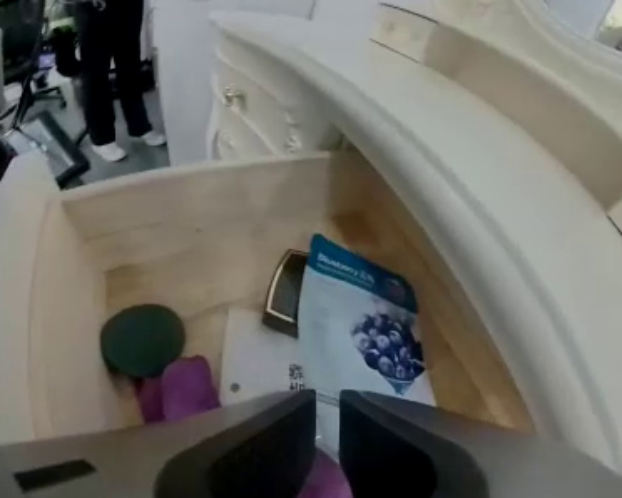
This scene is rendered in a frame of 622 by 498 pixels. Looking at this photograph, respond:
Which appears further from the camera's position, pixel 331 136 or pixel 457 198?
pixel 331 136

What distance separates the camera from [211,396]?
0.130 metres

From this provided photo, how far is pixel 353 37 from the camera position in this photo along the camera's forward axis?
399mm

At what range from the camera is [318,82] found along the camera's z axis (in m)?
0.164

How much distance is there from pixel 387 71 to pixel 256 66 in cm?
15.1

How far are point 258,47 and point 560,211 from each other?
31.6 cm

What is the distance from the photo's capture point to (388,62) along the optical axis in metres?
0.277

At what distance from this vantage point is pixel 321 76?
0.165 m

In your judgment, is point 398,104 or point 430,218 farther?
point 398,104

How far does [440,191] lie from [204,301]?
0.566 ft

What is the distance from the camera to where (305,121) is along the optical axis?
0.230 m

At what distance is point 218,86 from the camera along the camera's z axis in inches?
15.37

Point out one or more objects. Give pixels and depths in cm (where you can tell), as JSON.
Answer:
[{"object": "drawer", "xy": [71, 279]}, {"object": "small dark case", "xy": [283, 293], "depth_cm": 17.8}, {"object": "dark green round compact", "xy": [142, 340], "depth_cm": 14.8}, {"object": "blue-and-white blueberry sachet", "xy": [367, 330]}]

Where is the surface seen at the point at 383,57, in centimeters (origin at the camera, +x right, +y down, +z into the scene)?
(9.7, -26.7, 29.9)

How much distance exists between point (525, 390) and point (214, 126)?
63.9cm

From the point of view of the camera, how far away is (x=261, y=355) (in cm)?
16.9

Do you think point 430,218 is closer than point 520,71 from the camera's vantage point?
Yes

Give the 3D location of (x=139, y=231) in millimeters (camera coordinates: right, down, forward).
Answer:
(-120, -13, 161)
